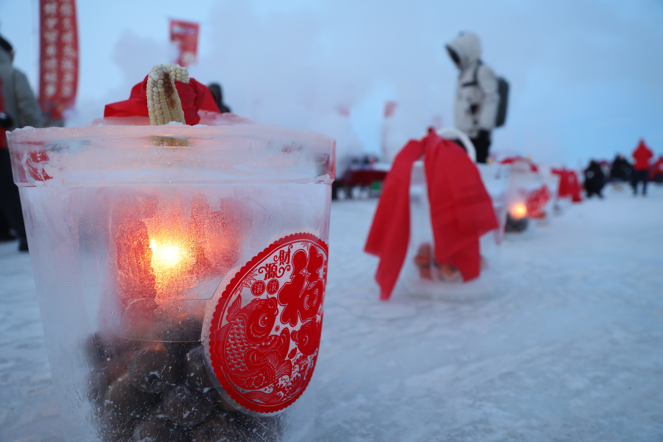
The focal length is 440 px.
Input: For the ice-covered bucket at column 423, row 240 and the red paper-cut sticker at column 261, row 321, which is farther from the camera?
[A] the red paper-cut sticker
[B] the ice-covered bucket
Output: B
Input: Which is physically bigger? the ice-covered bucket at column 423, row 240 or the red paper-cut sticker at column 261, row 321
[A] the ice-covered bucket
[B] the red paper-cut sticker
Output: A
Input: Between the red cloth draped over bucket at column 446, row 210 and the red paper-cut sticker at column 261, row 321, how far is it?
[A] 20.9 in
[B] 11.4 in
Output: A
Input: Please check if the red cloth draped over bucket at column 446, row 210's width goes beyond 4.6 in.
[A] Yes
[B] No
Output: A
